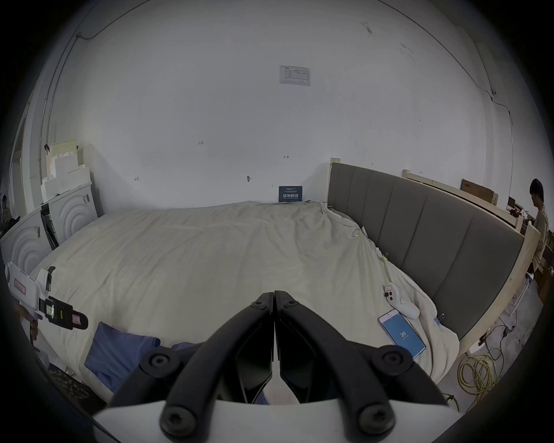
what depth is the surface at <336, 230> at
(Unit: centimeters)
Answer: 71.7 centimeters from the camera.
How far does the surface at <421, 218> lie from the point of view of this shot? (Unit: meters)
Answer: 0.360 meters or so.
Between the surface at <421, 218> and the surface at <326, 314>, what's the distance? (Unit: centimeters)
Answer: About 38.5 centimeters, straight-line.
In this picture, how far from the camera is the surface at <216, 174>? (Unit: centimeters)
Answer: That's 110.4 centimeters.
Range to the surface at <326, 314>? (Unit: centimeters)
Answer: 35.0 centimeters or so.
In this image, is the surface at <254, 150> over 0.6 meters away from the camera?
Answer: Yep
